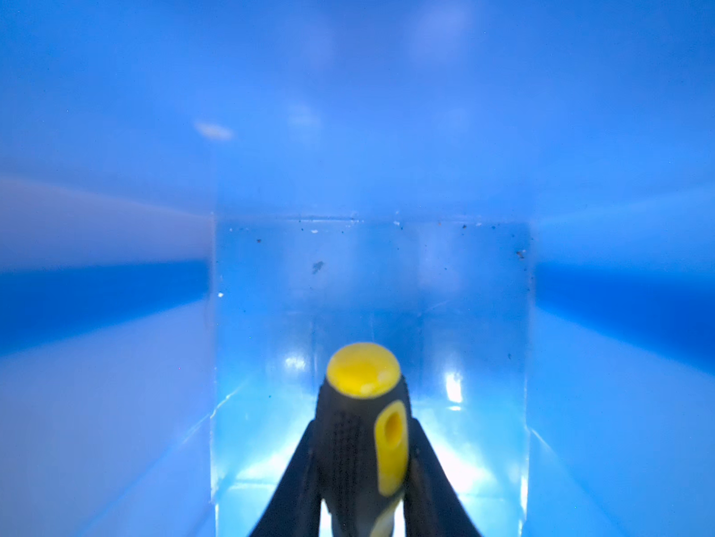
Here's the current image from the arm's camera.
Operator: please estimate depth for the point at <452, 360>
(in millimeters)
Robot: 122 millimeters.
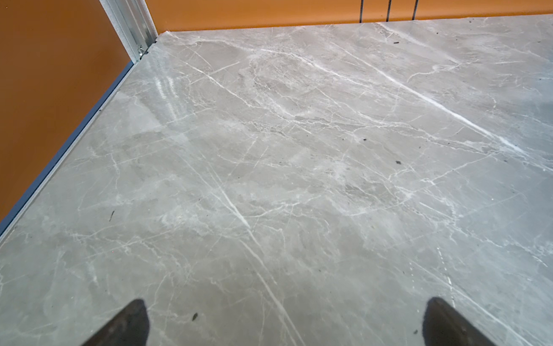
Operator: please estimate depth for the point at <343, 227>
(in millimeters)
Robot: 198 millimeters.
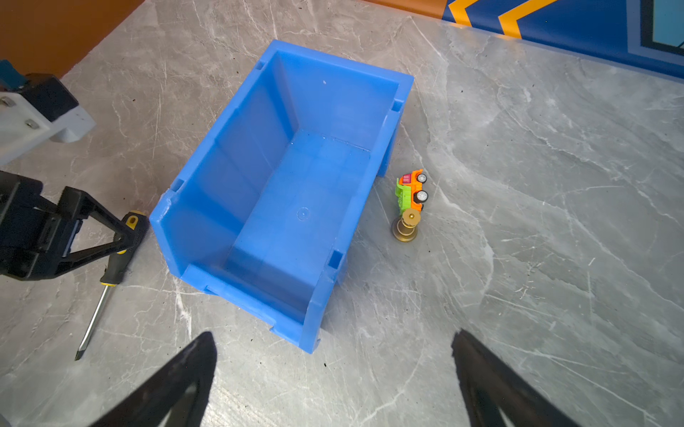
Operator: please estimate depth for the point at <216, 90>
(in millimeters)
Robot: 389 millimeters.
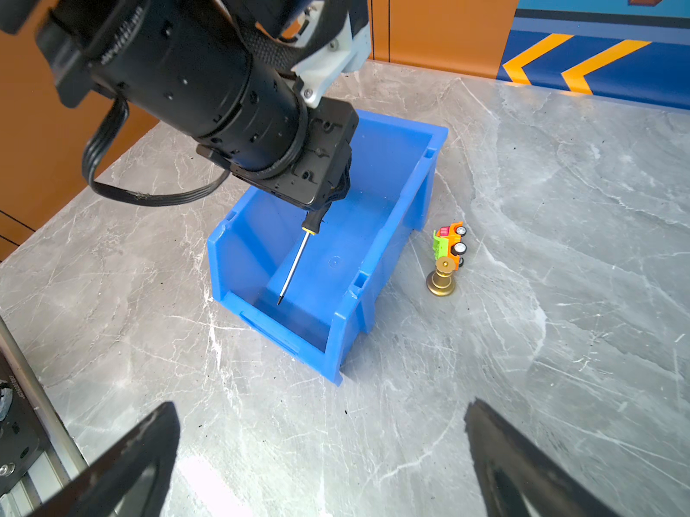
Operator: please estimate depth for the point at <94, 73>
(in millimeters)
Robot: 103 millimeters.
